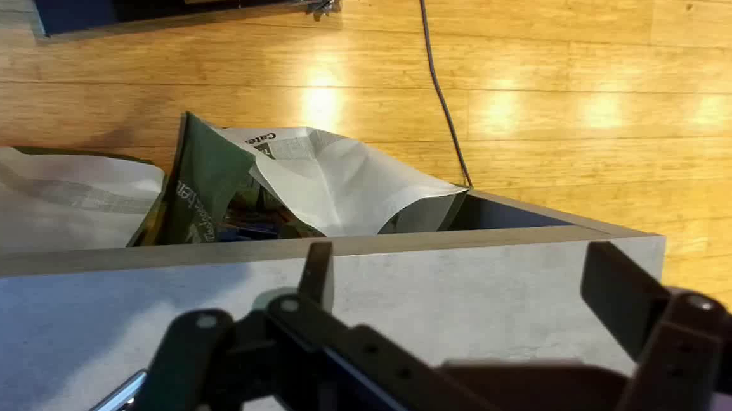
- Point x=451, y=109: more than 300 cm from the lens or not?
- no
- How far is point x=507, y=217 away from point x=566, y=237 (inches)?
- 8.9 in
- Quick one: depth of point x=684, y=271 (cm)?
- 169.0 cm
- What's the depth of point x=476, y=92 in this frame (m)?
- 1.302 m
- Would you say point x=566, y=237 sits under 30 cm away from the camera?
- no
